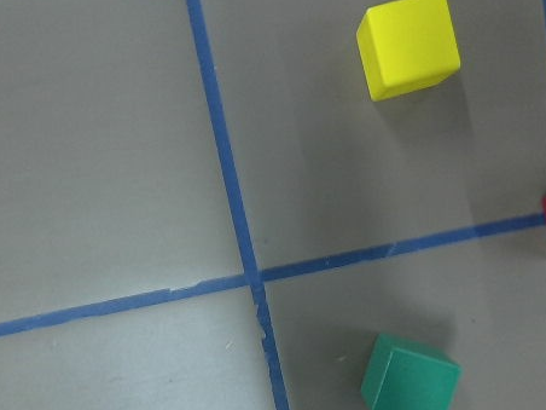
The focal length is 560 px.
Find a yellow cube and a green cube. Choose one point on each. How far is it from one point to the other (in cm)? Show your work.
Yellow cube: at (405, 36), depth ≈ 34.8 cm
Green cube: at (411, 379), depth ≈ 37.2 cm
Difference across the image ≈ 21.8 cm
Depth difference = 37.2 - 34.8 = 2.4 cm
Straight-line distance = sqrt(difference across the image^2 + depth difference^2) = sqrt(21.8^2 + 2.4^2) = 21.9 cm
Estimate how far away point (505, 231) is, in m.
0.411
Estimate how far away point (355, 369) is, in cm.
42.3
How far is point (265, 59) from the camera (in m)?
0.395
